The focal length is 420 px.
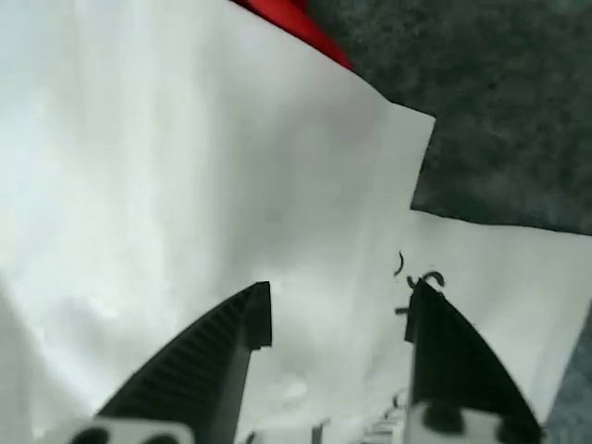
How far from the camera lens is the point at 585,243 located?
15.1cm

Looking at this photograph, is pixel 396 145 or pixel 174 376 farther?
pixel 396 145

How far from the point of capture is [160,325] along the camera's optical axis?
133mm

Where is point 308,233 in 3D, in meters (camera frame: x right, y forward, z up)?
(0.004, 0.132, -0.003)

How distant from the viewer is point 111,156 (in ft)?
0.39

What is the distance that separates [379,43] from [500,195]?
69 mm

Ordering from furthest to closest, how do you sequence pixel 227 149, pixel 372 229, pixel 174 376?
1. pixel 372 229
2. pixel 227 149
3. pixel 174 376

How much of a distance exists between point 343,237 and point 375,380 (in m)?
0.05

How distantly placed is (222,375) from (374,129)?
3.51 inches

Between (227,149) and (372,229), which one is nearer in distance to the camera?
(227,149)

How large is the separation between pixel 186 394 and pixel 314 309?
57 millimetres

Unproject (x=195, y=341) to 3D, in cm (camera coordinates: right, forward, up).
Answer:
(-2.4, 10.2, -2.9)

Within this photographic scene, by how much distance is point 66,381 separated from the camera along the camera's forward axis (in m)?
0.13

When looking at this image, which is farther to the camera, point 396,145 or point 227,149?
point 396,145

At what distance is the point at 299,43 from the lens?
116 mm

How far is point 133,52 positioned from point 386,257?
0.10 m

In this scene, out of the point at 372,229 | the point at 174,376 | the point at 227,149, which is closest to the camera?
the point at 174,376

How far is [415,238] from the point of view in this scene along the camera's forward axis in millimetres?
150

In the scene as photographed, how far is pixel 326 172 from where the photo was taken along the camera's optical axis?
0.13 metres

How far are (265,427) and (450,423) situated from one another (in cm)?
8.4

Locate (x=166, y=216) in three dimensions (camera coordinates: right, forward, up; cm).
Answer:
(-3.8, 12.4, 0.2)

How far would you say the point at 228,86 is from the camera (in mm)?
113

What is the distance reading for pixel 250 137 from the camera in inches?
4.70
